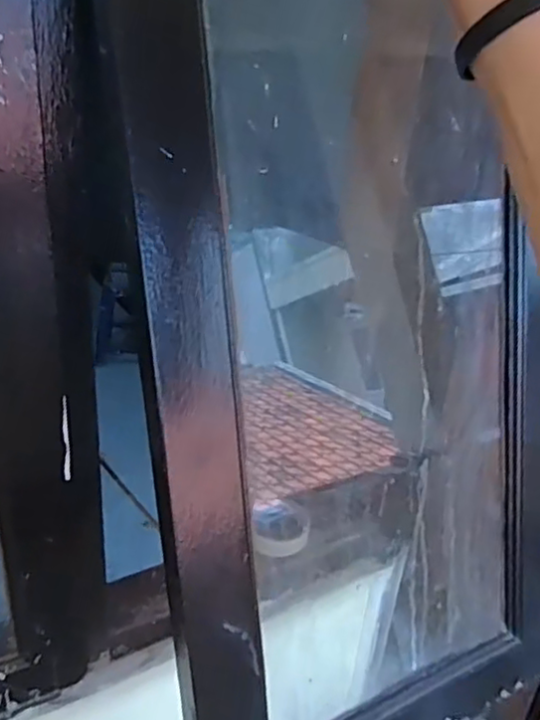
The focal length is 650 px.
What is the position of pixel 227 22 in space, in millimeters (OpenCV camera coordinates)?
(-29, -214, 405)

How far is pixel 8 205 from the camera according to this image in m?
0.416

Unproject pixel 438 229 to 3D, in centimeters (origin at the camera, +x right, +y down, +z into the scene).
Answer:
(13.0, -10.5, 52.4)

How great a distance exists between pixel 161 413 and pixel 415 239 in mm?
253

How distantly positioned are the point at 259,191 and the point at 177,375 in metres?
0.136

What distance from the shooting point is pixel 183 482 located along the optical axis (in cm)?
42.8

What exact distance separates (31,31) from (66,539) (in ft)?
1.351

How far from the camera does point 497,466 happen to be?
0.614m

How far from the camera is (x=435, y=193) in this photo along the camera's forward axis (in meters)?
0.514

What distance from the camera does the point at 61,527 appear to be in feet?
1.835

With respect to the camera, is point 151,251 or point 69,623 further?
point 69,623

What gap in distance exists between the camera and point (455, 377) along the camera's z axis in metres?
0.568

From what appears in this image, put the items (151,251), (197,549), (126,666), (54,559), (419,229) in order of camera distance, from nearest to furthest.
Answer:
1. (151,251)
2. (197,549)
3. (419,229)
4. (54,559)
5. (126,666)

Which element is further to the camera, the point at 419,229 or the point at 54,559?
the point at 54,559

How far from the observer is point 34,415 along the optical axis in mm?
501

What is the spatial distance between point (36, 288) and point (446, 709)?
524mm

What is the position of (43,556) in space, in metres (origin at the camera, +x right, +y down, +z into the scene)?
(-0.205, 0.174, 0.566)

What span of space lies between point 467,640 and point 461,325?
0.306 m

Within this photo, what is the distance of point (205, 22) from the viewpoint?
1.292 ft

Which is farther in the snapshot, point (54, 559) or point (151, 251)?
point (54, 559)

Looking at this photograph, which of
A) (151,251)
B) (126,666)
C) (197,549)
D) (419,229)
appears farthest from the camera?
(126,666)

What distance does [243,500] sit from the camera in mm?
457

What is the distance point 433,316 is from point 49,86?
339 mm
